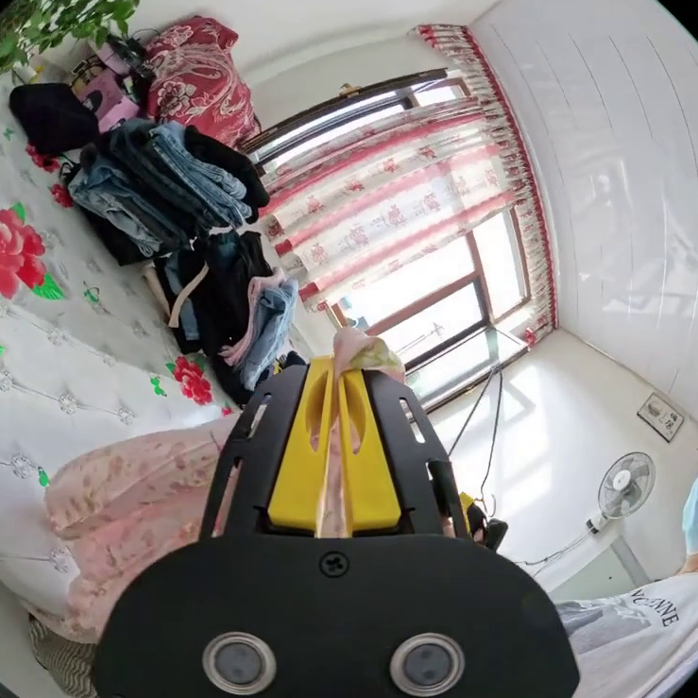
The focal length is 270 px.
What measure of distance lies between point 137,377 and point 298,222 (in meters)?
1.56

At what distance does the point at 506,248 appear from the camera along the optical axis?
2.28m

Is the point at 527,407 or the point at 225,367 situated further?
the point at 527,407

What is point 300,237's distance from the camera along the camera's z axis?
1.71 metres

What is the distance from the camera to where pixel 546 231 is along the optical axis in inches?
77.53

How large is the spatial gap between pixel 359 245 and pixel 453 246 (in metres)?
0.96

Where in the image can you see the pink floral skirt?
(125,501)

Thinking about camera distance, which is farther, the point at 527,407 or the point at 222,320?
the point at 527,407

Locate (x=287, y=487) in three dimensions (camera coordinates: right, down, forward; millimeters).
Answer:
(-17, 38, 65)

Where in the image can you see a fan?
(625, 487)

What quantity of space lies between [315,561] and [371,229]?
1.97m

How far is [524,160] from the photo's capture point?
5.425 ft

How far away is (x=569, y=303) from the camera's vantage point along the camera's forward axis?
217.5cm

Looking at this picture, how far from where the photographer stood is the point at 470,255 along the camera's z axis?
2.24m

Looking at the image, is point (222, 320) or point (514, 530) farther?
point (514, 530)

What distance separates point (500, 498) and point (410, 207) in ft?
7.43

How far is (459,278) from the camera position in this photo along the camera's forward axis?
7.723 feet

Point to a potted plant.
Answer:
(43, 0)

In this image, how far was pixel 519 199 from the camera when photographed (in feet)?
6.00

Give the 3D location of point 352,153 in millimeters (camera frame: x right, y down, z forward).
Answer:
(35, -1310, 1508)
